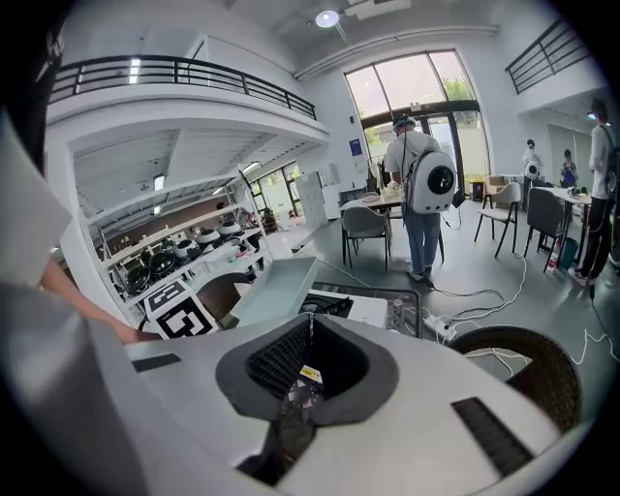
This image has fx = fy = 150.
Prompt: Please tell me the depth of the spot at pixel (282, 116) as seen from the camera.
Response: Looks like 233.9 cm.

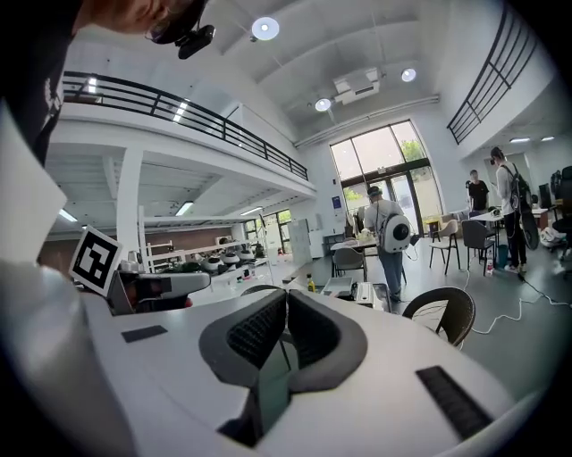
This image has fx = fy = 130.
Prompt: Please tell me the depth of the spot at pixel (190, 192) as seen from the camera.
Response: Looks like 303.9 cm.

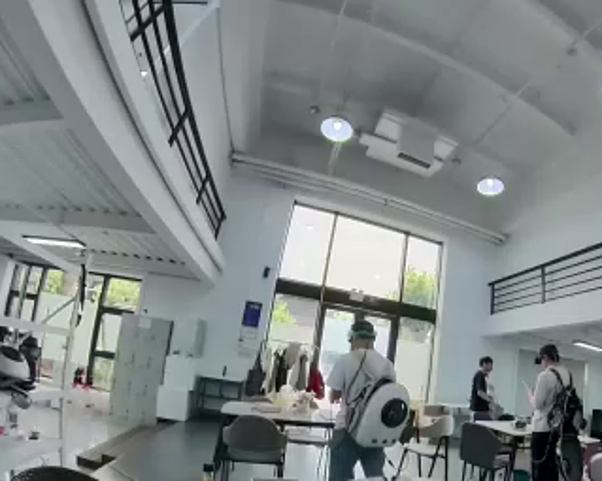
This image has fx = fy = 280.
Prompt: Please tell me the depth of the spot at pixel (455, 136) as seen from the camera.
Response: Looks like 526.5 cm.

